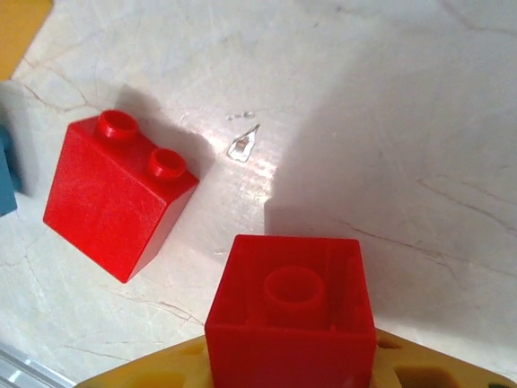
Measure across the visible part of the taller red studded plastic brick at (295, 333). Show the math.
Real size ~ 3.1 cm
Edge pixels: (205, 333), (374, 333)
Size in pixels = 374 - 205 = 169 px
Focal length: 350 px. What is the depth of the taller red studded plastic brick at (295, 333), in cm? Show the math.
Distance = focal length * real size / size in pixels = 350 * 3.1 / 169 = 6.4 cm
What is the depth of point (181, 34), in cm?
8.2
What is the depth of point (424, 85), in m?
0.072
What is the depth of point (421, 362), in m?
0.071
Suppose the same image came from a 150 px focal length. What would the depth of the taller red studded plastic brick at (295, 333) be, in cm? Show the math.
Distance = focal length * real size / size in pixels = 150 * 3.1 / 169 = 2.8 cm
